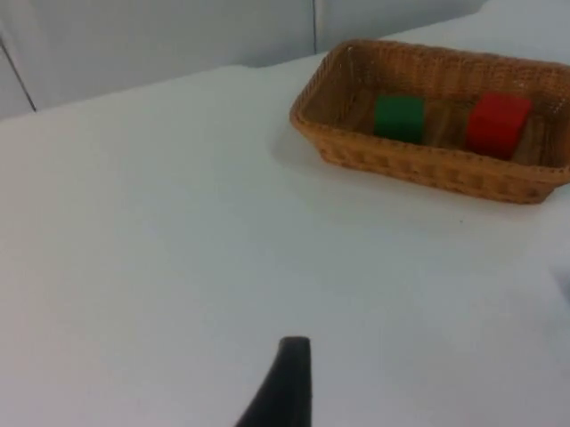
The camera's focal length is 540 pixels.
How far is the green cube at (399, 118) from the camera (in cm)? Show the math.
Real size ≈ 5.0 cm
Opposite edges: (374, 116), (423, 121)
Apparent size = √((423 − 374)² + (121 − 116)²) = 49 px
Distance = focal length × real size ÷ apparent size = 540 × 5.0 ÷ 49 = 55.1 cm
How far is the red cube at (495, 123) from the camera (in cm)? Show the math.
Real size ≈ 5.2 cm
Opposite edges: (470, 114), (520, 133)
Apparent size = √((520 − 470)² + (133 − 114)²) = 53 px
Distance = focal length × real size ÷ apparent size = 540 × 5.2 ÷ 53 = 53.0 cm
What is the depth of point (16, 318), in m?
0.495
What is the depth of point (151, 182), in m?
0.610
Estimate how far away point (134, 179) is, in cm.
61.7
